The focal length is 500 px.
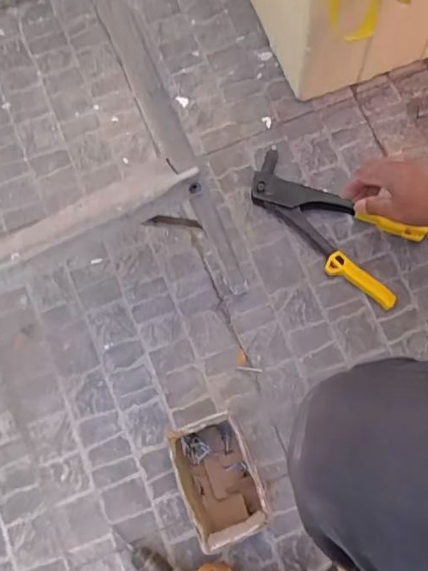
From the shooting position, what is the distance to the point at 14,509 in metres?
0.628

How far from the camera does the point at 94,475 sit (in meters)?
0.633

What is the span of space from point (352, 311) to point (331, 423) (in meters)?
0.367

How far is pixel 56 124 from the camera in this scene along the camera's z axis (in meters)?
0.758

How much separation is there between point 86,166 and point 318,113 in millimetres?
347

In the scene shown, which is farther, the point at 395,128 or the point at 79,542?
the point at 395,128

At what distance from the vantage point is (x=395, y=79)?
0.733 meters

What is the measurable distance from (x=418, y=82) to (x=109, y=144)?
1.528 feet

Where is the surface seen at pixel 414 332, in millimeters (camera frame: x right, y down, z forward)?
(272, 64, 649)

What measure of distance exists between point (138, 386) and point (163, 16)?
1.826ft

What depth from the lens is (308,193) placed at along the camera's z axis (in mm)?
675

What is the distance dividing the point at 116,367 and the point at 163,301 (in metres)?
0.107

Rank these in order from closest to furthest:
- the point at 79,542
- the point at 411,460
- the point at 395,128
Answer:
the point at 411,460, the point at 79,542, the point at 395,128

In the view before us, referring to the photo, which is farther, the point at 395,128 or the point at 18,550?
the point at 395,128

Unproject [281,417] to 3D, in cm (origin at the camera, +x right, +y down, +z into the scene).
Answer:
(8.8, 17.3, 63.4)

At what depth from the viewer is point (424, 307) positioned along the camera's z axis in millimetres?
655

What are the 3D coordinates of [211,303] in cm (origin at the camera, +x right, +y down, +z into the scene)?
(-0.2, 2.5, 67.7)

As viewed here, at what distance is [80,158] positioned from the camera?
0.744m

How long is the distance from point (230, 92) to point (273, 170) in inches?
5.58

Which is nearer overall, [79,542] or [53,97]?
[79,542]

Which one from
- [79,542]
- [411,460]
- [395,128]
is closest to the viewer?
[411,460]

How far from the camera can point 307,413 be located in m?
0.330

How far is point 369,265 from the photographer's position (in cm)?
67.4
